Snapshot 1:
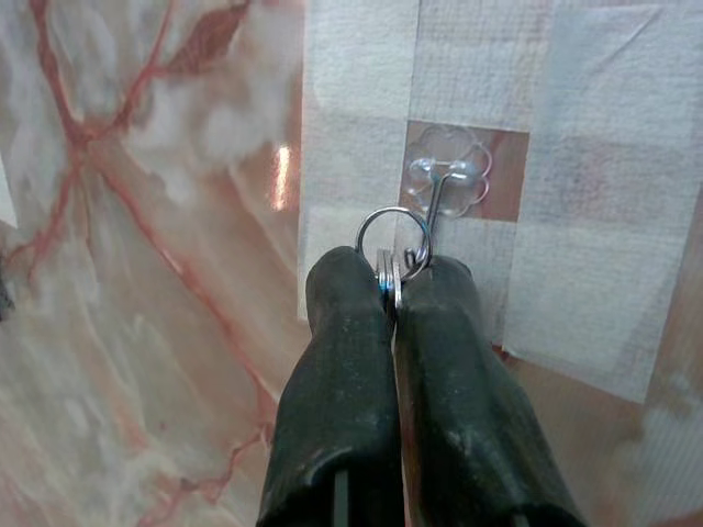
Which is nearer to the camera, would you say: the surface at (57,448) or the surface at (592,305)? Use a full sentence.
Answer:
Comparing the surface at (57,448) and the surface at (592,305), the smaller distance from the camera belongs to the surface at (592,305).
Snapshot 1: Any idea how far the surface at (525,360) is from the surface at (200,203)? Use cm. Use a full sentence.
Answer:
From the surface at (525,360) to the surface at (200,203) it is 12.4 cm.
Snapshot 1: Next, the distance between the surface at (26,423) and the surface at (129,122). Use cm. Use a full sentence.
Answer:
In the real scene, the surface at (26,423) and the surface at (129,122) are separated by 27.4 cm, point to point.
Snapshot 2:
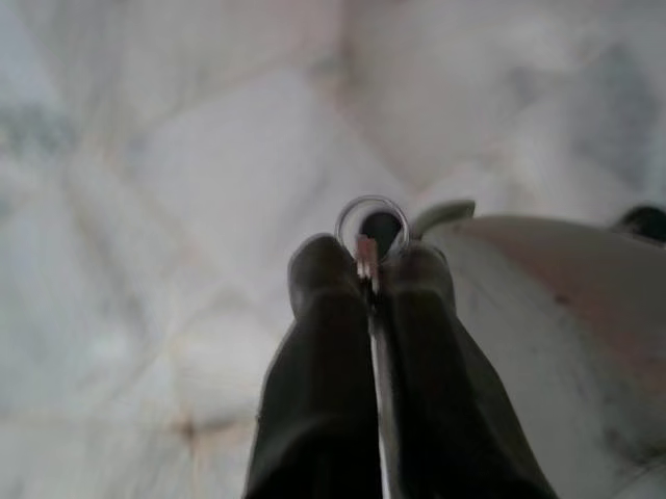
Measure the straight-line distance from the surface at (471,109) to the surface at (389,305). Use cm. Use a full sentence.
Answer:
Going straight from the surface at (471,109) to the surface at (389,305) covers 55.5 cm.
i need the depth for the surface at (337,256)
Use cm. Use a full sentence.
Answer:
The surface at (337,256) sits 9.3 cm from the camera.
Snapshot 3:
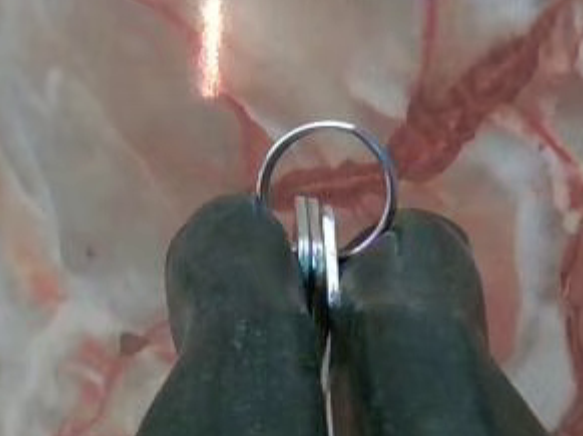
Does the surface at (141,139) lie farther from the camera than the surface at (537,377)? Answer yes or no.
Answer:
yes
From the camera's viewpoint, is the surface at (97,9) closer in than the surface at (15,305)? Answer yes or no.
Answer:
yes
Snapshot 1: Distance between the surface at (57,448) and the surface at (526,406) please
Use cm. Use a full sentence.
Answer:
A straight line from the surface at (57,448) to the surface at (526,406) would be 35.1 cm long.
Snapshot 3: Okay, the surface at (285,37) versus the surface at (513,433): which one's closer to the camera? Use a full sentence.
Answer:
Of the two, the surface at (285,37) and the surface at (513,433), the one nearest the camera is the surface at (513,433).
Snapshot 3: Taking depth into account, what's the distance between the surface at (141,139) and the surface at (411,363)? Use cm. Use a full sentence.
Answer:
Between the surface at (141,139) and the surface at (411,363), the distance is 17.6 cm.
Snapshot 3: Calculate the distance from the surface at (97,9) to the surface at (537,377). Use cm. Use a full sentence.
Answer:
The vector from the surface at (97,9) to the surface at (537,377) has a length of 15.3 cm.
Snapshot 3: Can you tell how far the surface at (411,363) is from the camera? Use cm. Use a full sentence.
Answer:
The camera's distance to the surface at (411,363) comes out to 6.9 cm.
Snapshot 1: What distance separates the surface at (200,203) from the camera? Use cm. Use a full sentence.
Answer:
The surface at (200,203) appears at a camera distance of 16.5 cm.
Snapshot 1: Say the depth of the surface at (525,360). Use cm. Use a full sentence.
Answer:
Seen from the camera, the surface at (525,360) lies at a depth of 11.7 cm.
